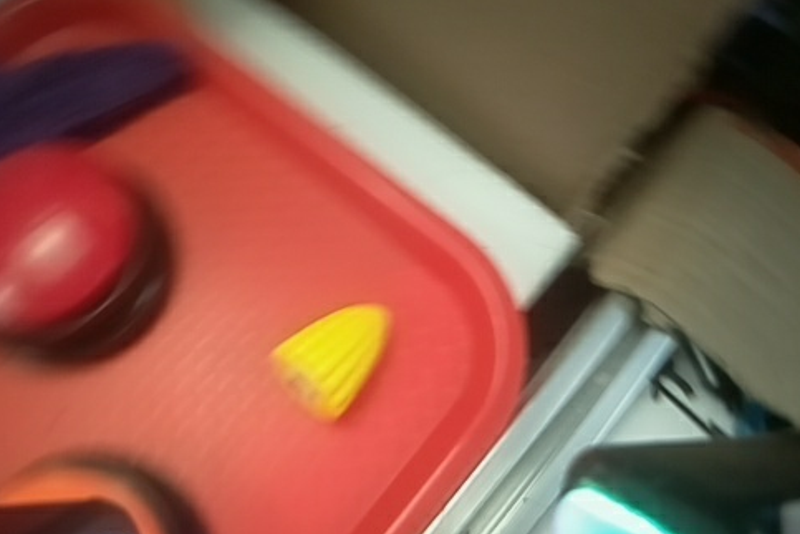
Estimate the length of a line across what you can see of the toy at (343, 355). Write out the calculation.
True size ≈ 2.8 cm
Opposite edges: (312, 323), (368, 380)
Size in the image = sqrt((368 - 312)^2 + (380 - 323)^2) = 80 px
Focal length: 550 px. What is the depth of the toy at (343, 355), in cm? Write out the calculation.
Distance from the camera = focal length * true size / size in the image = 550 * 2.8 / 80 = 19.2 cm
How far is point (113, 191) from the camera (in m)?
0.20
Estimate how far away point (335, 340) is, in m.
0.19
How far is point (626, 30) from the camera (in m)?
0.17
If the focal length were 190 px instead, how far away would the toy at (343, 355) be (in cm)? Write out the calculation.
Distance from the camera = focal length * true size / size in the image = 190 * 2.8 / 80 = 6.7 cm
